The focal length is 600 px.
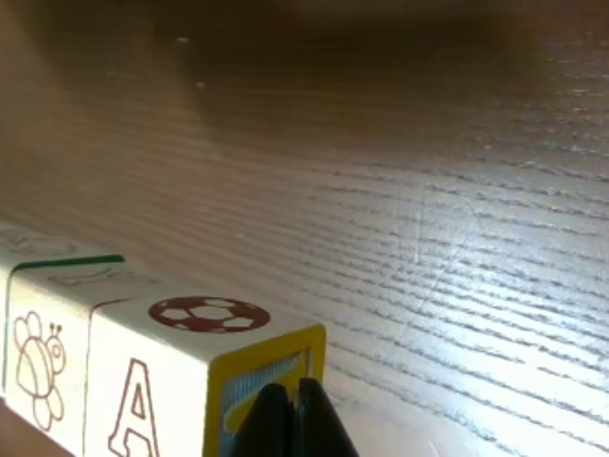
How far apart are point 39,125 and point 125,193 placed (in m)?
0.063

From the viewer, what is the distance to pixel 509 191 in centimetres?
16.6

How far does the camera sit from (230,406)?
0.312 feet

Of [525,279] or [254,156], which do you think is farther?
[254,156]

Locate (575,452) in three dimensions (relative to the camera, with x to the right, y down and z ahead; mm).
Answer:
(78, 65, 176)

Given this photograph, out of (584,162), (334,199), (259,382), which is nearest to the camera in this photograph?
(259,382)

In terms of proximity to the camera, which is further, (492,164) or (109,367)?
(492,164)

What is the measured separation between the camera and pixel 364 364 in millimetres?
210

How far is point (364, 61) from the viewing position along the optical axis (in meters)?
0.179

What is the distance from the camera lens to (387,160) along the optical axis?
0.183 meters

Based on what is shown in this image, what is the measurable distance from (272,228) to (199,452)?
12.8cm

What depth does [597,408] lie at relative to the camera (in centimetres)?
16.9

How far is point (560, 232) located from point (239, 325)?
97mm

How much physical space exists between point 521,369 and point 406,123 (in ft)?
0.262

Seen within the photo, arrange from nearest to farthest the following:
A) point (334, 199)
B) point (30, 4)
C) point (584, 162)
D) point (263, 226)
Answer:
point (584, 162) < point (334, 199) < point (263, 226) < point (30, 4)

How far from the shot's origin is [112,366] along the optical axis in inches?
4.17

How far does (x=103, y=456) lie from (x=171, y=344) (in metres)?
0.029

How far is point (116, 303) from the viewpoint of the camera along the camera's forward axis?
11.6 cm

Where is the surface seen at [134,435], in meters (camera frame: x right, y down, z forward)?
(-0.029, 0.036, 0.102)

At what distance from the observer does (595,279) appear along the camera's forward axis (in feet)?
0.525

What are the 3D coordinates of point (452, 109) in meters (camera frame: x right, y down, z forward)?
(0.041, -0.033, 0.168)

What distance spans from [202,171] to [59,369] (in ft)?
0.399

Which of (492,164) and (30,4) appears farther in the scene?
(30,4)
